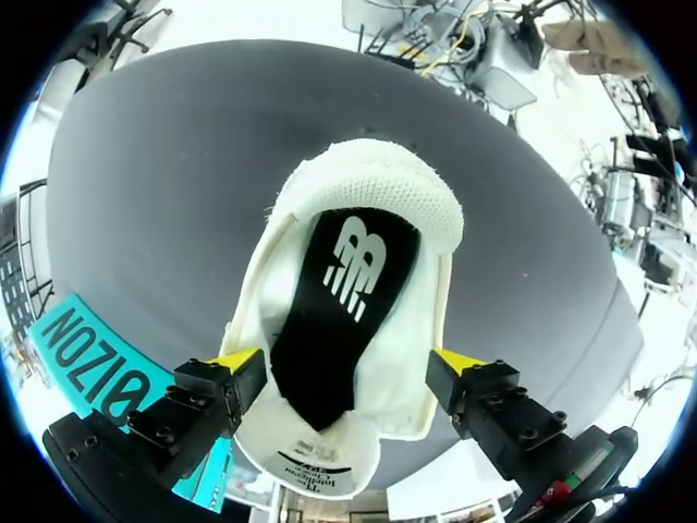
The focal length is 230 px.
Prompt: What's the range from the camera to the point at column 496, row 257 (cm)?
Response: It's roughly 17.4 cm from the lens.

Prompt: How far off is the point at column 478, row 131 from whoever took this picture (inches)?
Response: 5.5 in.

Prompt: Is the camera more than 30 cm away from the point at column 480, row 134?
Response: No

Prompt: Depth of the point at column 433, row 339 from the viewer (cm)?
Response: It's roughly 10.6 cm from the lens.

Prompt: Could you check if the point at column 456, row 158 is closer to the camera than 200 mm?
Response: Yes

